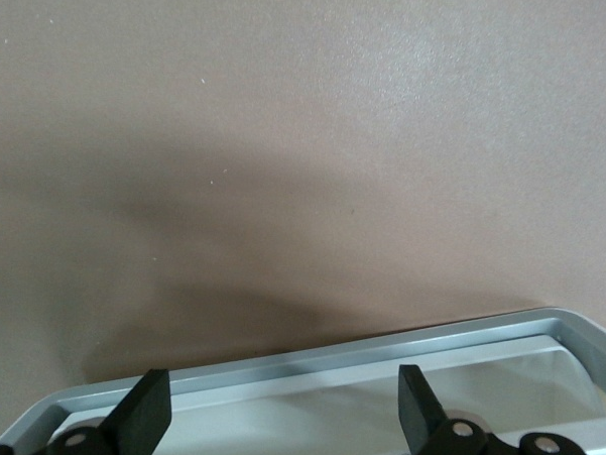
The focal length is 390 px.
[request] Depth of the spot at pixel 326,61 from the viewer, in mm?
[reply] Roughly 171 mm
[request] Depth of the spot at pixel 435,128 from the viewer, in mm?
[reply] Roughly 177 mm
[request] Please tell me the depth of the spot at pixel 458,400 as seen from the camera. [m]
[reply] Roughly 0.18 m
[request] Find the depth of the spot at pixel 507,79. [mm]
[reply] Roughly 171 mm
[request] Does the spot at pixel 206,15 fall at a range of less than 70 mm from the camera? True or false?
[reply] False
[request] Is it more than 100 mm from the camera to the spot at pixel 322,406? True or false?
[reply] True
